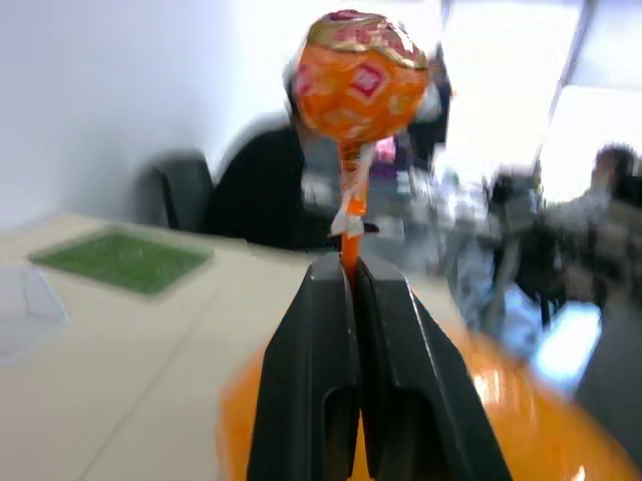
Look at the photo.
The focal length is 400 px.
extra camera distance the orange lollipop at pixel (362, 74) compared to point (321, 279): 2cm
point (429, 349) vs point (303, 111) nearer: point (429, 349)
distance camera to point (400, 330): 7cm
point (321, 279) to the orange lollipop at pixel (362, 74) straight line: 5cm
point (405, 322) depth (from camera): 7cm
